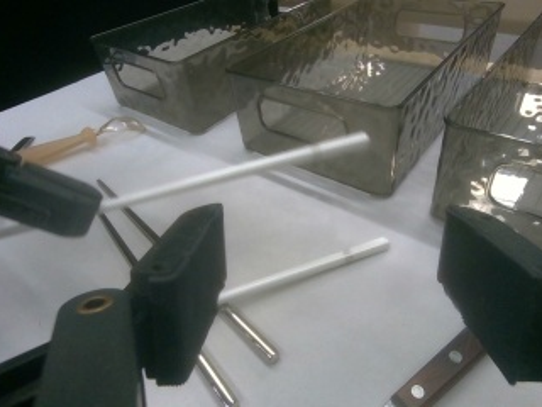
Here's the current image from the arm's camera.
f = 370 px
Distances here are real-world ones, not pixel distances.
**Question:** How far is the point at <305, 202> located from the point at <83, 146>? Say it as you would aloud.
**Answer:** Twenty-five centimetres.

**Question:** Give me the depth of the point at <353, 172>. Say it as you would aloud.
**Answer:** Twenty-eight centimetres.

**Question:** Please identify which of the point at <199, 72> and the point at <512, 199> is nearest the camera.
**Answer:** The point at <512, 199>.

**Question:** distance the point at <180, 295> and the point at <415, 382>
Say it as you would aloud.
**Answer:** Fifteen centimetres.

**Question:** Find the distance between the point at <180, 295> and the camera. Say it as you would aloud.
**Answer:** Seven centimetres.

**Question:** depth of the point at <305, 202>
Say it as you would aloud.
**Answer:** Twenty-eight centimetres.

